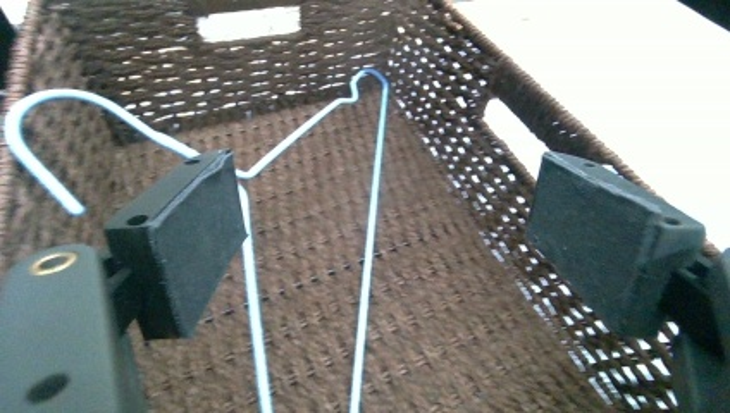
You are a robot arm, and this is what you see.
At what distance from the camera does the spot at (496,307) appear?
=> 10.1 inches
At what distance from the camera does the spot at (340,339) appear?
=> 9.2 inches
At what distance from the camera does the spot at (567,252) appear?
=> 3.6 inches
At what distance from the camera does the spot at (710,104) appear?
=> 17.6 inches
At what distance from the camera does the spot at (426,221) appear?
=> 11.5 inches
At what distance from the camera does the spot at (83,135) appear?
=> 9.4 inches
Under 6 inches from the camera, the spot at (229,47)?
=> No
